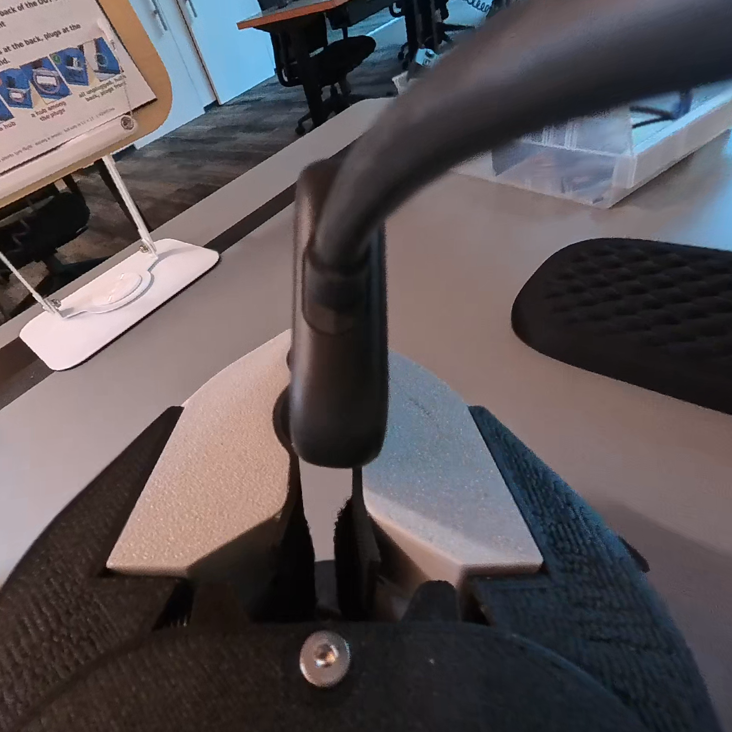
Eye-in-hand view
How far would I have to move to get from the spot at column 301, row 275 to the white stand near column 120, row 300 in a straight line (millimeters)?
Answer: That's roughly 494 mm.
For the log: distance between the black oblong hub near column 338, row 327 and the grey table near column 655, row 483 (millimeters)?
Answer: Around 226 mm.
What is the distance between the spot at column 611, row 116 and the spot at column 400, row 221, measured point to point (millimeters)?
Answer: Around 200 mm, point to point.
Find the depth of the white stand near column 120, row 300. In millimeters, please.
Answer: I'd estimate 470 mm.
